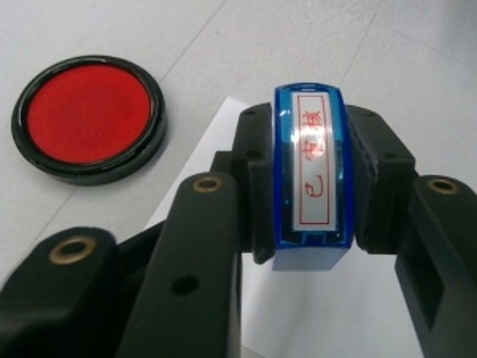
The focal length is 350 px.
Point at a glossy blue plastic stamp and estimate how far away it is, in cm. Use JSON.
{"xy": [312, 139], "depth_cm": 8.5}
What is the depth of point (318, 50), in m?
0.217
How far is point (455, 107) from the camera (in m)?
0.215
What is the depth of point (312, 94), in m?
0.089
